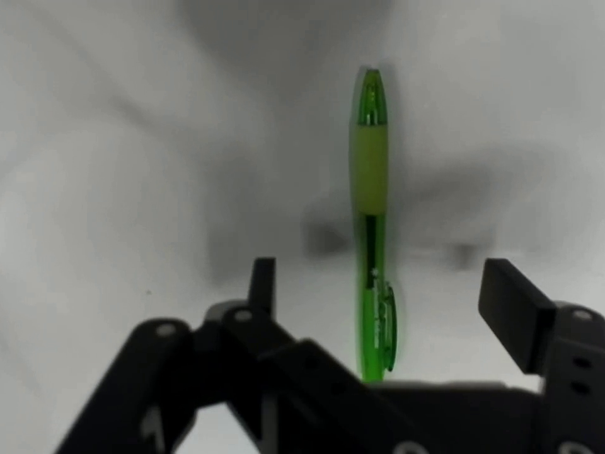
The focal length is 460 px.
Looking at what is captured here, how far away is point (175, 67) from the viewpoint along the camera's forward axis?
0.487 feet

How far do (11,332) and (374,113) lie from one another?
0.558 ft

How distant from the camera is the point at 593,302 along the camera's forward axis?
189mm

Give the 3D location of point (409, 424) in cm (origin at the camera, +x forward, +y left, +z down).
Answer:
(7.5, -1.7, 3.2)

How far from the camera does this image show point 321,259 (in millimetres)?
178

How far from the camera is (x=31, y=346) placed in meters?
0.193

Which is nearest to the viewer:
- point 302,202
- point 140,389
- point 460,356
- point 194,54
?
point 140,389

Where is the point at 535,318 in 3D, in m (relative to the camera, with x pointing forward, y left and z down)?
(0.128, -0.064, 0.025)

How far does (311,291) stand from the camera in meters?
0.184

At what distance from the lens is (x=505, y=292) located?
14.4 cm

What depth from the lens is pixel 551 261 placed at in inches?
7.14

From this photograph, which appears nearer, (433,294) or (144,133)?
(144,133)

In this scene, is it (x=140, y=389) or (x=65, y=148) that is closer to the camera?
(x=140, y=389)

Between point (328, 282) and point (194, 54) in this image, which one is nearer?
point (194, 54)

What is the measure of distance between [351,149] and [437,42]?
4.3 centimetres

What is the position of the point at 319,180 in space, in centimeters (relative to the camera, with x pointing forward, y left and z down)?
(16.5, -0.6, -1.7)

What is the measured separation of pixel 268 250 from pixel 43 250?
8.6cm

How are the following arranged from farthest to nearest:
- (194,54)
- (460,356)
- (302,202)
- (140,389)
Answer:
(460,356) → (302,202) → (194,54) → (140,389)

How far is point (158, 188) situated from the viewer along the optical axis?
165mm

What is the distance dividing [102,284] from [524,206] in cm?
16.4

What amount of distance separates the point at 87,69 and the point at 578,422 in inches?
6.22

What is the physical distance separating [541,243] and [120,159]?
0.519 ft

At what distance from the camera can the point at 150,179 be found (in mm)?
164
